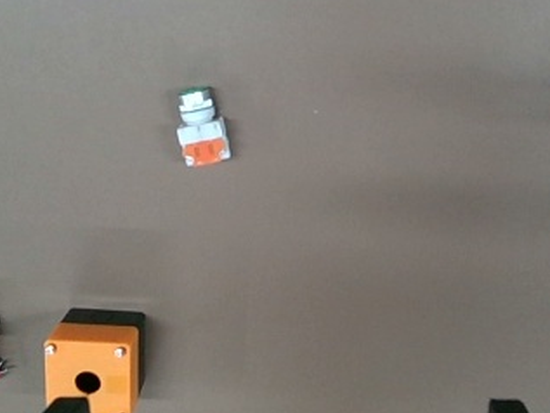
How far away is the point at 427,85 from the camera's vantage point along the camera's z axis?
1.883ft

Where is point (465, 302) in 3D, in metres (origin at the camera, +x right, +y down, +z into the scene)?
(0.182, 0.092, 0.631)

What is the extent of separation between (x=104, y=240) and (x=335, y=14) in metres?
0.286

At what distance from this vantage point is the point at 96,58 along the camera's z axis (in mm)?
574

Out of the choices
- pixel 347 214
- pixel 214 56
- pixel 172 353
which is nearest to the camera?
pixel 214 56

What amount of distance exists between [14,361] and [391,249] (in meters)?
0.369

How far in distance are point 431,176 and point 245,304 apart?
209 millimetres

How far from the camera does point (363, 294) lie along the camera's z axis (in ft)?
2.068

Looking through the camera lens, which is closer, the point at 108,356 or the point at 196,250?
the point at 108,356

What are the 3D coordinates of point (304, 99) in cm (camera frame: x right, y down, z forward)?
(2.6, -9.2, 57.9)

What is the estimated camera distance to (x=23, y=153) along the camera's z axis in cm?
59.9

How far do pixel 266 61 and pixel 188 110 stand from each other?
0.256 feet

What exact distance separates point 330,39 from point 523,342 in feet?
1.134

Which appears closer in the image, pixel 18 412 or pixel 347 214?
pixel 347 214

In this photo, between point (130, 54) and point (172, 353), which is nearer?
point (130, 54)

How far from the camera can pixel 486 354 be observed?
646 millimetres

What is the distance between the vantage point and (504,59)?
1.857 ft

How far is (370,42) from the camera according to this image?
1.852 ft

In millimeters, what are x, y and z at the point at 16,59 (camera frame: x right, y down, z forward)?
(-215, -123, 576)

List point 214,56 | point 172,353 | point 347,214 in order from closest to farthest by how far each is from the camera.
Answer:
point 214,56 < point 347,214 < point 172,353

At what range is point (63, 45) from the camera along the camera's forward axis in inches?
22.50

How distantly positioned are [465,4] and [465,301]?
0.273 m

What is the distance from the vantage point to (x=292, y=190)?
60.3cm
